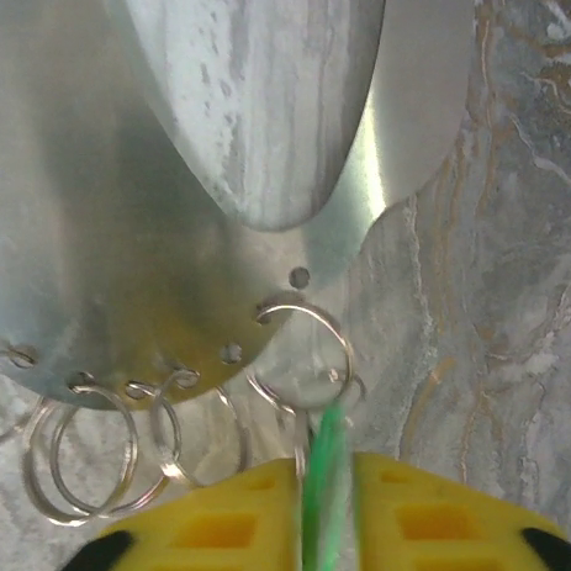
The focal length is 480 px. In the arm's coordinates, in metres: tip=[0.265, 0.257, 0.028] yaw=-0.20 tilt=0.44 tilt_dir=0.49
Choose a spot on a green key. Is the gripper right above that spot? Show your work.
Green key: pixel (323, 495)
Where the gripper would land: (310, 454)
Offset right in the image ≈ 0.002 m
Offset up in the image ≈ -0.009 m
Image right, in the arm's axes = (cos(yaw), sin(yaw)) = (cos(-0.20), sin(-0.20)) = (0.980, -0.199)
Image up, in the arm's axes = (-sin(yaw), cos(yaw)) = (0.199, 0.980)
Move = offset right × image right + offset up × image up = 0.002 × (0.980, -0.199) + (-0.009) × (0.199, 0.980) = (0.000, -0.009) m
Target = tip + move = (0.265, 0.257) + (0.000, -0.009) = (0.265, 0.248) m
Length of the move = √(0.000² + (-0.009)²) = 0.009 m
Lined up (within 0.02 m)? 0.009 < 0.02, so yes
